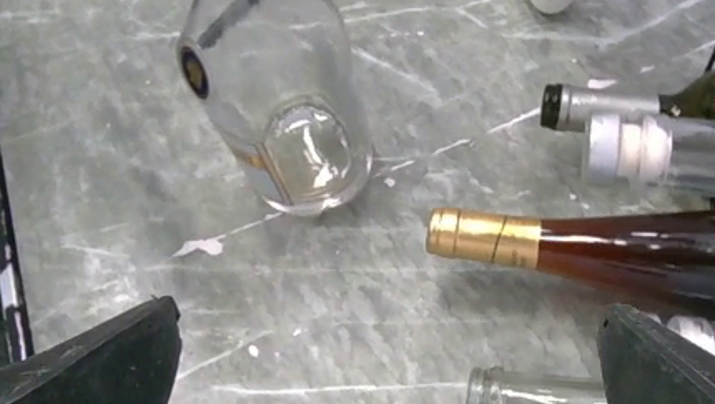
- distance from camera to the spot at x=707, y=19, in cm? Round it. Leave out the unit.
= 52
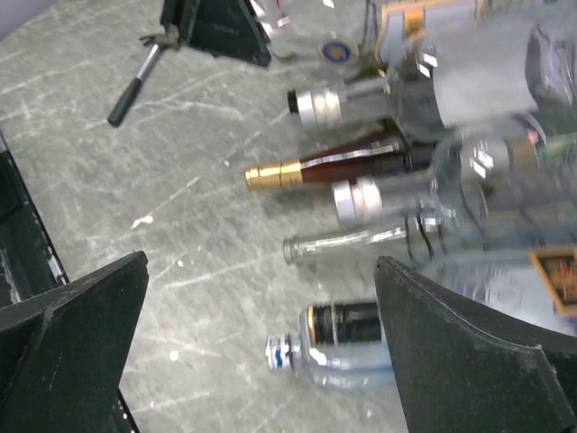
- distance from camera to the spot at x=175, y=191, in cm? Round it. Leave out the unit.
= 51
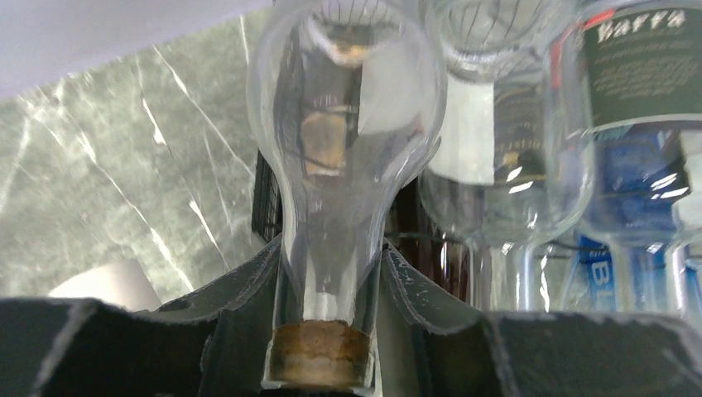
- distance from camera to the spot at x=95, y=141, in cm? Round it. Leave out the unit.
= 32
